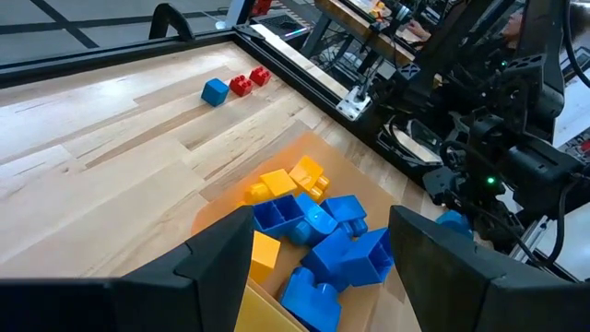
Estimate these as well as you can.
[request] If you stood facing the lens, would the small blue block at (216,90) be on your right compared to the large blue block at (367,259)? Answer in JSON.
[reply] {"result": "yes"}
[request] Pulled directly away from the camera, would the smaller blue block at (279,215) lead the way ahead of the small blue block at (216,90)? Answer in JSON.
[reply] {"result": "no"}
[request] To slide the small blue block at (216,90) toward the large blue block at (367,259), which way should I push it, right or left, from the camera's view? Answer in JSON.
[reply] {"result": "right"}
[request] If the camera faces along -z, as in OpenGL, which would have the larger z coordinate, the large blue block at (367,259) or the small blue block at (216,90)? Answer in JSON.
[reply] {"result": "the large blue block"}
